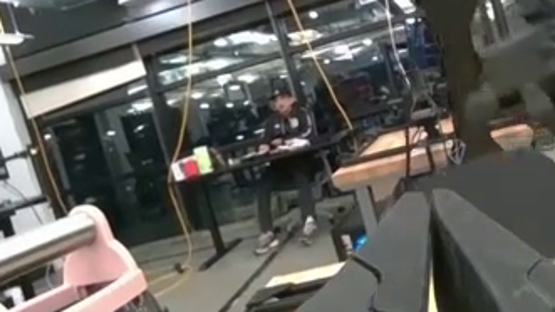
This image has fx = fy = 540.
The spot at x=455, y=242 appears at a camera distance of 8 cm.
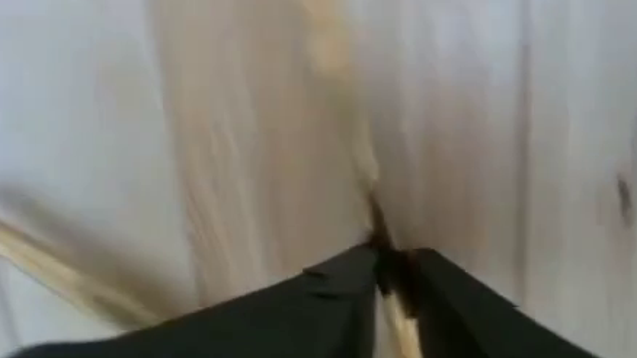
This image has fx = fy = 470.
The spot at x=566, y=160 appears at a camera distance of 10 cm.
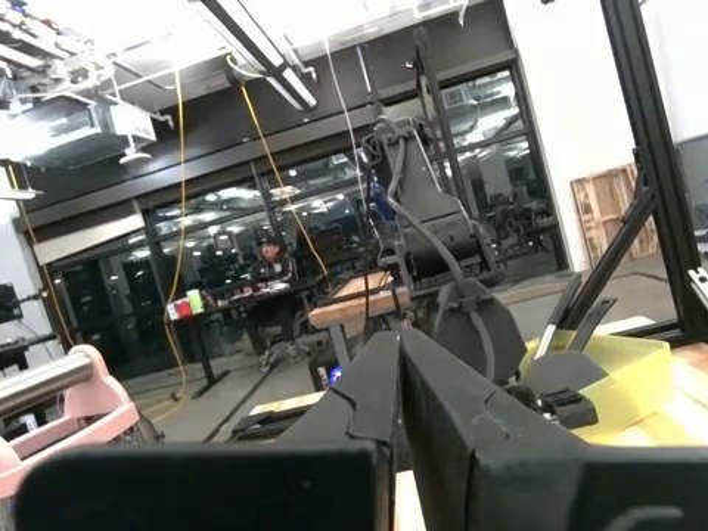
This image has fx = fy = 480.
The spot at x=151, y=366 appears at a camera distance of 487 cm.
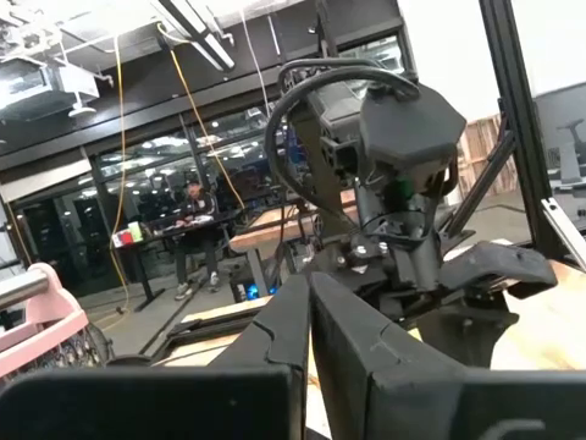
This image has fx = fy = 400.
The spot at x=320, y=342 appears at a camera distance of 9 cm.
